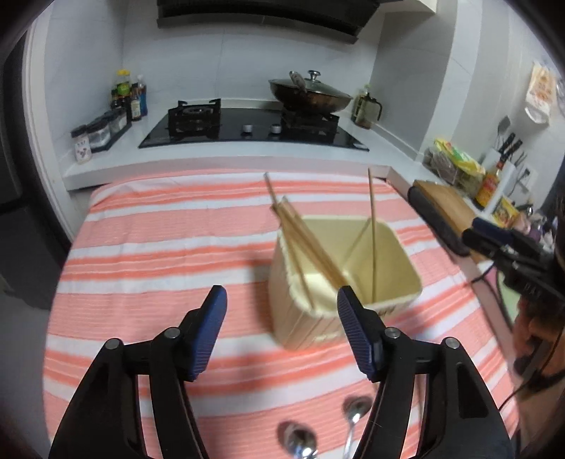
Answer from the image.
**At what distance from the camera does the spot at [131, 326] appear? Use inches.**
9.3 in

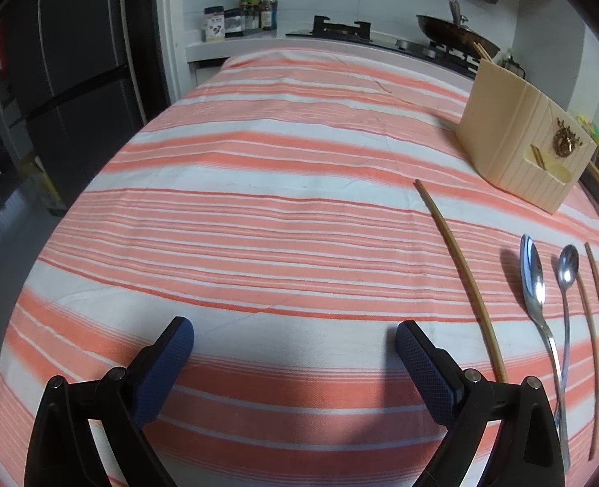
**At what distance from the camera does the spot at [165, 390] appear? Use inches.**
2.9 in

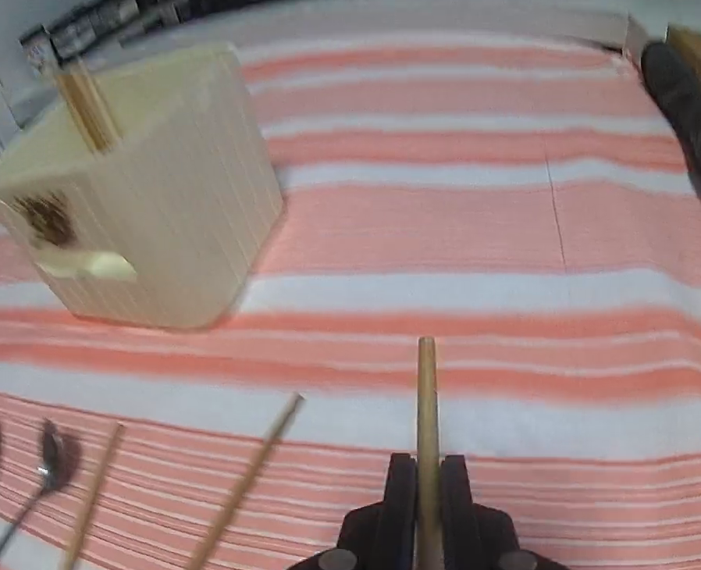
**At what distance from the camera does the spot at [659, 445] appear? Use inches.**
6.7 in

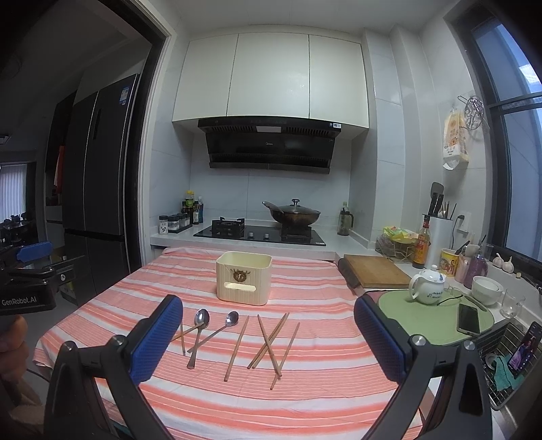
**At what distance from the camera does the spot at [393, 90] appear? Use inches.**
34.6 in

